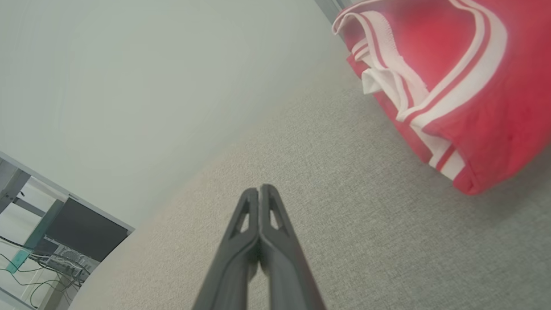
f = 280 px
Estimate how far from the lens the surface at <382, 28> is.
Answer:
It's roughly 23.0 centimeters from the lens.
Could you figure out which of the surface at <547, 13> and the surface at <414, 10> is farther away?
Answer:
The surface at <414, 10> is the more distant one.
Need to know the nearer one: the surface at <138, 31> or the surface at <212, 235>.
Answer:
The surface at <212, 235> is in front.
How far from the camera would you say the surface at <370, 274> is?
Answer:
About 19.3 centimeters.
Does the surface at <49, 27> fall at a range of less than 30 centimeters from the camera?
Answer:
Nope.
